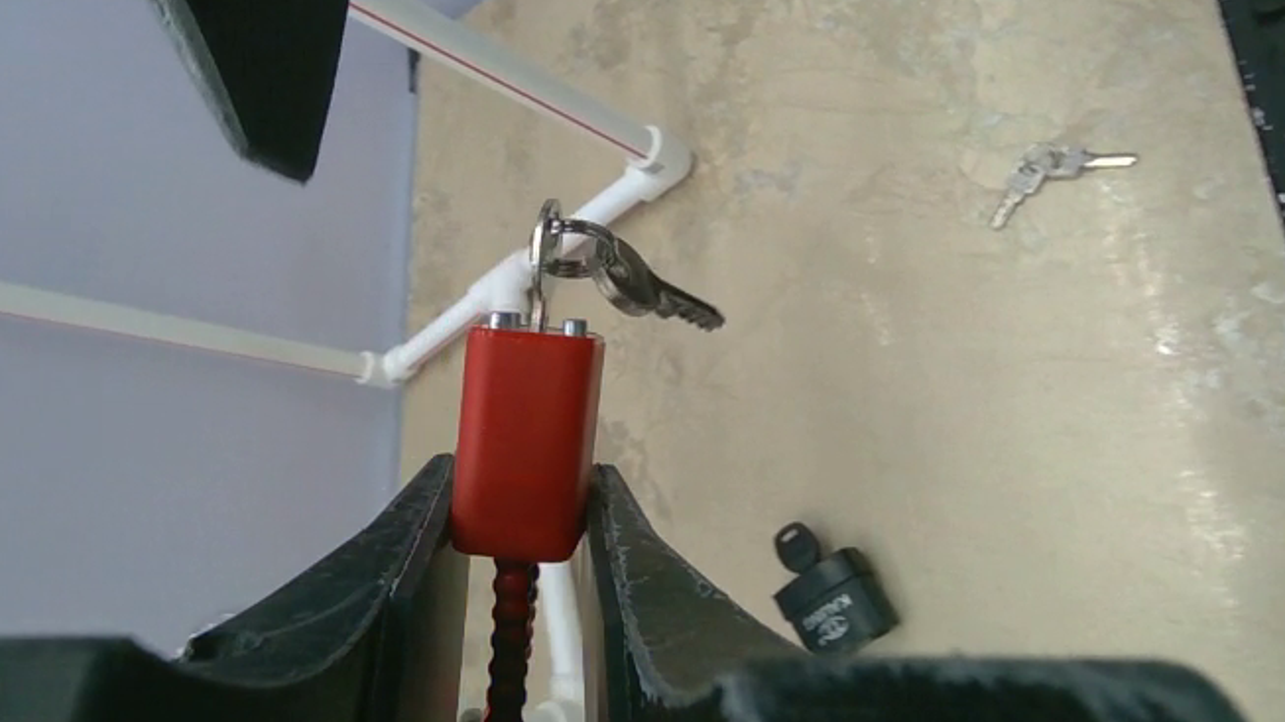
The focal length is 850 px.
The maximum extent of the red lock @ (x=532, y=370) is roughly 1.2 in.
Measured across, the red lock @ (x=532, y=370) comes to 0.7 in.
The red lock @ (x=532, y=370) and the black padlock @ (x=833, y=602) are 16.4 in apart.
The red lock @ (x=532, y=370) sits 4.3 in from the camera.
